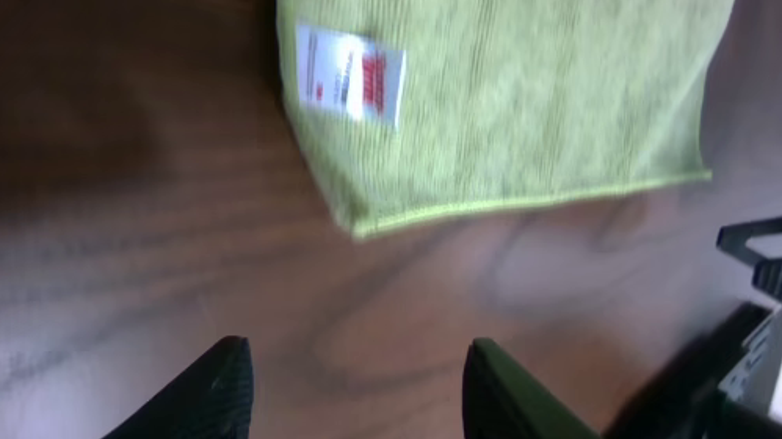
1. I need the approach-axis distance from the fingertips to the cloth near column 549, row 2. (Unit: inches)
5.8
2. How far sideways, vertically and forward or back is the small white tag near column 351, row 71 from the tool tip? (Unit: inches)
right by 0.0; up by 1.4; forward by 3.2
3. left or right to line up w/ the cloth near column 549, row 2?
right
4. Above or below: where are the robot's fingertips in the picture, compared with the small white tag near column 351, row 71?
below
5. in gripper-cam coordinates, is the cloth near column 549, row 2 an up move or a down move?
up
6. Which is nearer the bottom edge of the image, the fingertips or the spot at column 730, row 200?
the fingertips
